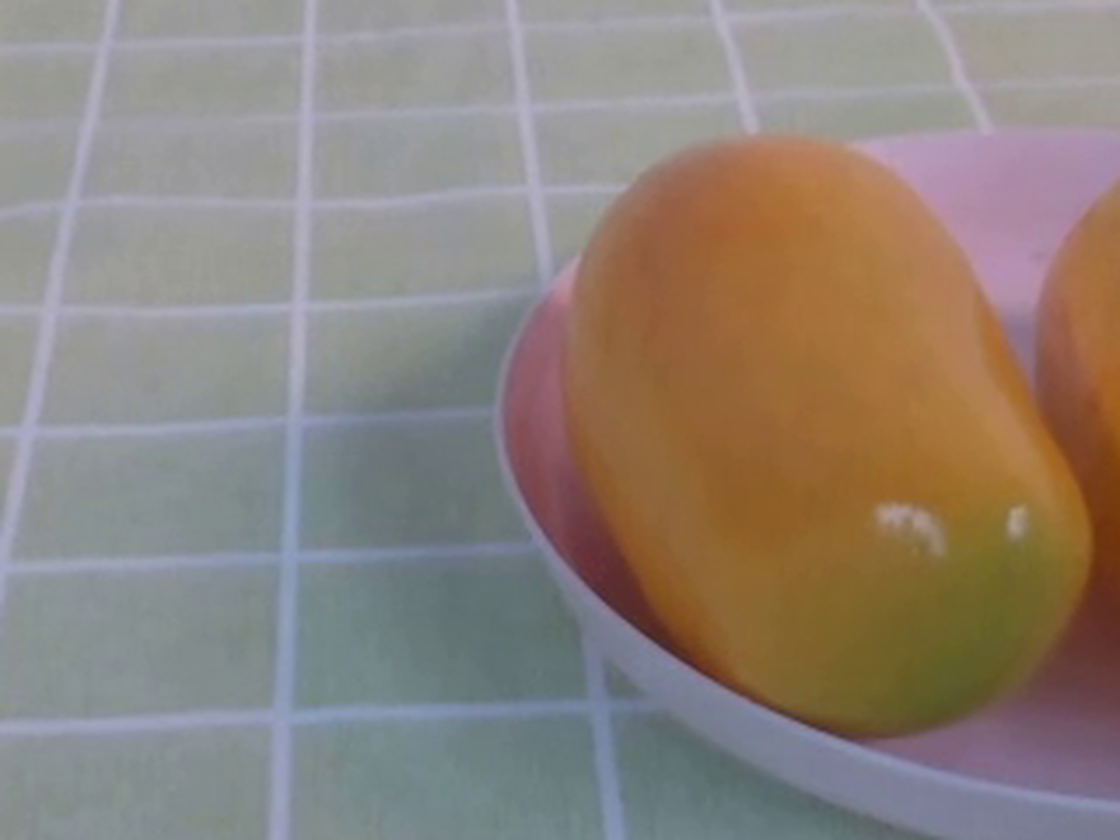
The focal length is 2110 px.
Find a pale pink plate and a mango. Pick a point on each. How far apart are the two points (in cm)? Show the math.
Pale pink plate: pixel (1118, 764), depth ≈ 30.2 cm
Mango: pixel (820, 467), depth ≈ 27.3 cm
Offset across the image ≈ 6.2 cm
Depth offset = 30.2 - 27.3 = 2.9 cm
Straight-line distance = √(offset across the image² + depth offset²) = √(6.2² + 2.9²) = 6.8 cm
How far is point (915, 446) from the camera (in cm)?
27.0
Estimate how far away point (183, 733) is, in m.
0.319
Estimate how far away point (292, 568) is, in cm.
34.9
